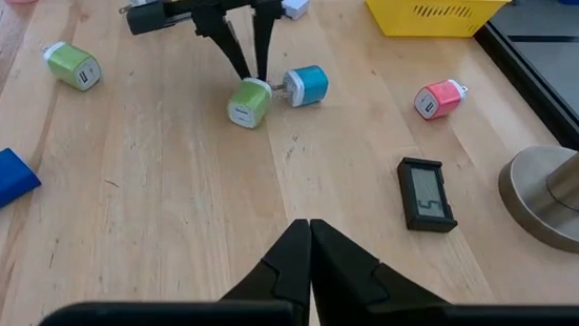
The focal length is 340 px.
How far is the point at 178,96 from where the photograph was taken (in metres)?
0.324

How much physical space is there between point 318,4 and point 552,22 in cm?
263.5

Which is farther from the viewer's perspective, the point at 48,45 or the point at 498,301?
the point at 48,45

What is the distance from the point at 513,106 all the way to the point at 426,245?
0.744ft

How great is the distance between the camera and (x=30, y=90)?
11.87 inches

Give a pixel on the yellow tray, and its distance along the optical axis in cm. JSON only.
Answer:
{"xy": [440, 7], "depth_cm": 41.2}

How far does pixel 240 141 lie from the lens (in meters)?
0.302

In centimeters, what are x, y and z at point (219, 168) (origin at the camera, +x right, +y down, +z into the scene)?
(-5.9, 0.5, 28.2)

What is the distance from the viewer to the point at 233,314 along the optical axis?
1.33 inches

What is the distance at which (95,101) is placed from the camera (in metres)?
0.305

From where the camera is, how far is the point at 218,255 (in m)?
0.238

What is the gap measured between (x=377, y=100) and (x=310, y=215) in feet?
0.526

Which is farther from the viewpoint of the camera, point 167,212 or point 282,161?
point 282,161

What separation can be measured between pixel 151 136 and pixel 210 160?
0.188 ft

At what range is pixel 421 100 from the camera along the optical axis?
351 millimetres

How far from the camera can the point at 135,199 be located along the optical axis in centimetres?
25.4

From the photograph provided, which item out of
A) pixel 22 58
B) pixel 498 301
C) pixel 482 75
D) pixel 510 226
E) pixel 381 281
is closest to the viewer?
pixel 381 281

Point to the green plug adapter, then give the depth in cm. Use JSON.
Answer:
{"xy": [249, 104], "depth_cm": 29.5}

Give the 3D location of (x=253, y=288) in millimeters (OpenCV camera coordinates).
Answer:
(-7, 23, 61)
